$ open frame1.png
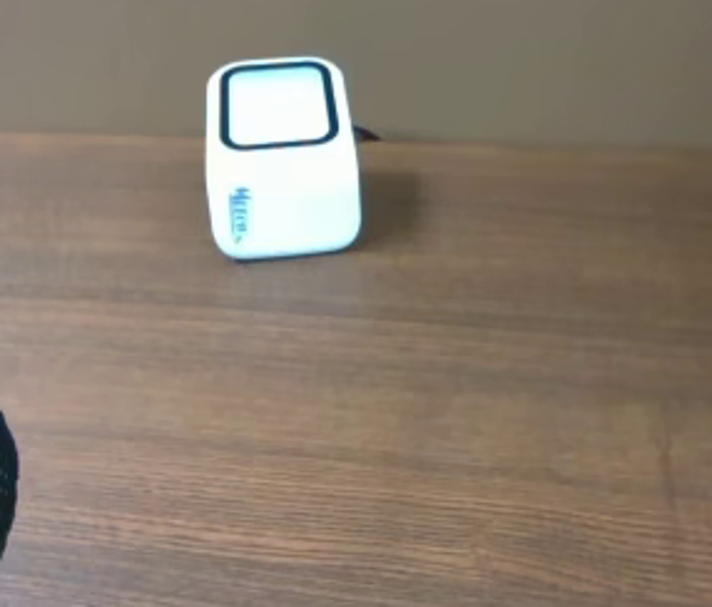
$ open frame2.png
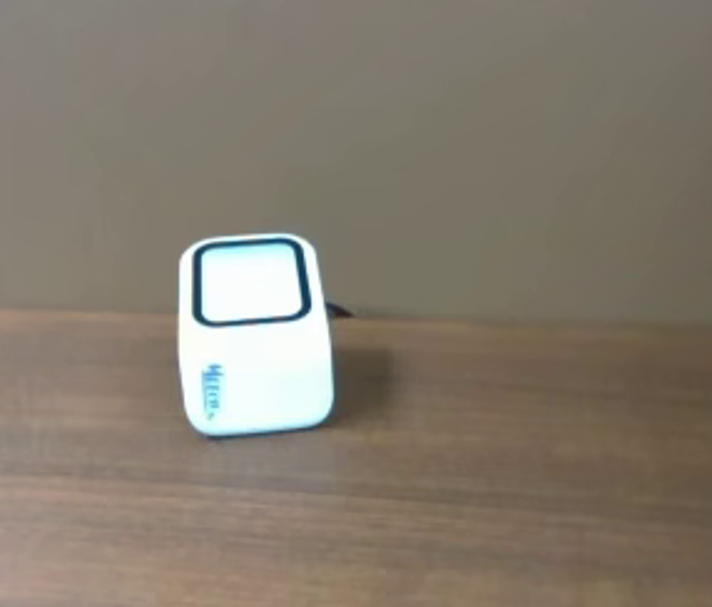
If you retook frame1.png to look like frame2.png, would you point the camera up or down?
up
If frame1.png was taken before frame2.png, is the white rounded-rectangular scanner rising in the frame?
no
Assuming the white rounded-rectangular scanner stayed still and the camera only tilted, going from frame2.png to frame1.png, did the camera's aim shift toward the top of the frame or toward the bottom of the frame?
toward the bottom of the frame
